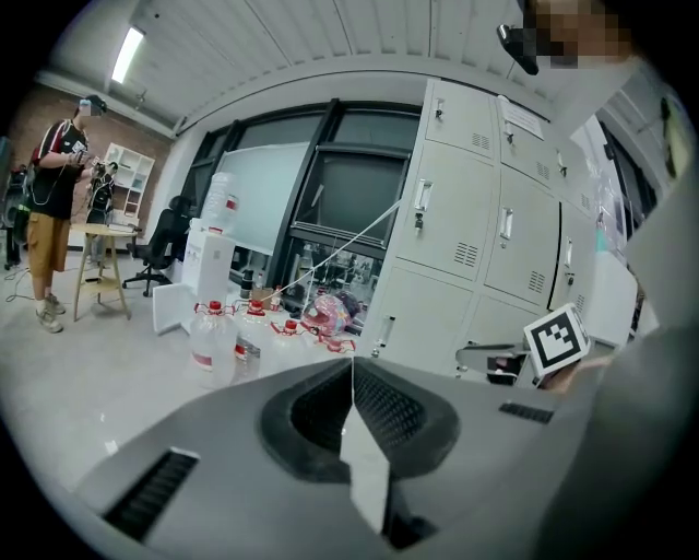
* **depth reading for the spot at pixel column 457, row 159:** 43.4 centimetres
* **the spot at pixel column 283, row 164 observed depth:** 149.0 centimetres
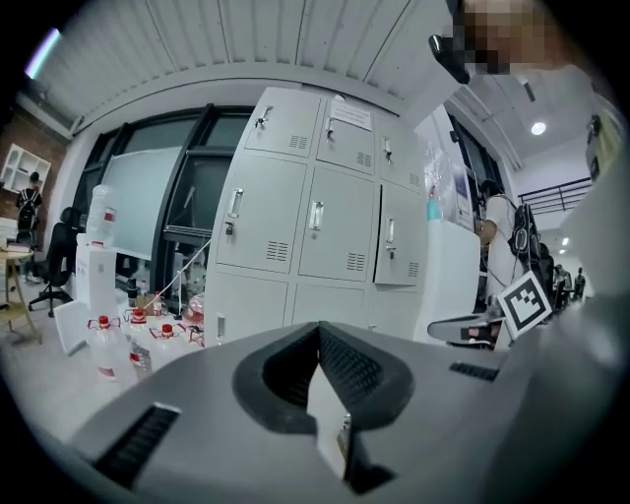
* **depth reading for the spot at pixel column 305, row 189:** 52.5 centimetres
* **the spot at pixel column 202, row 214 observed depth:** 122.5 centimetres
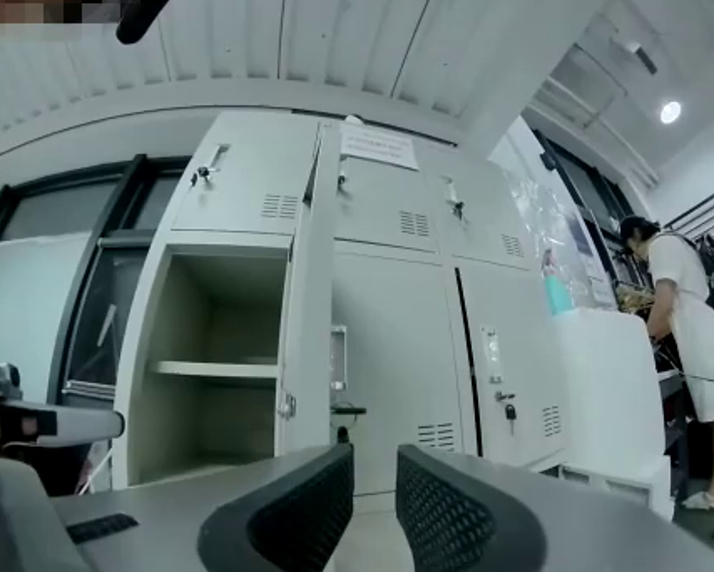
* **depth reading for the spot at pixel column 509, row 256:** 58.7 centimetres
* **the spot at pixel column 530, row 116 observed depth:** 308.5 centimetres
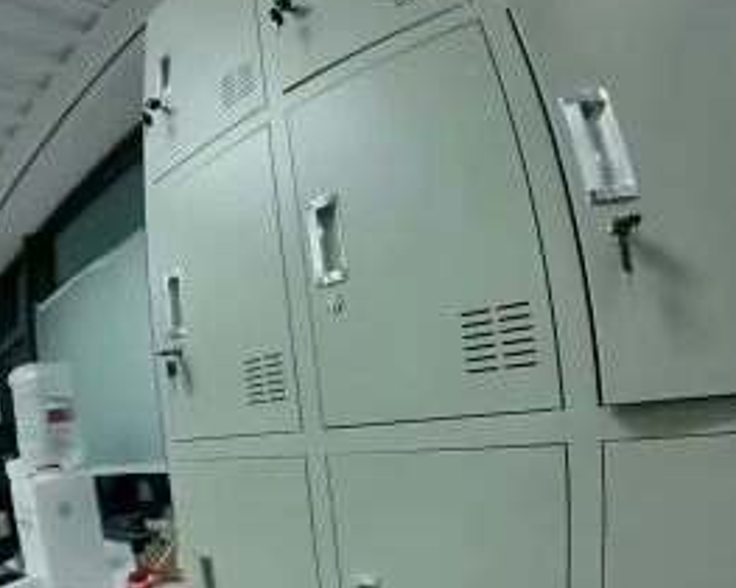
* **depth reading for the spot at pixel column 398, row 452:** 42.4 centimetres
* **the spot at pixel column 647, row 127 observed depth:** 35.4 centimetres
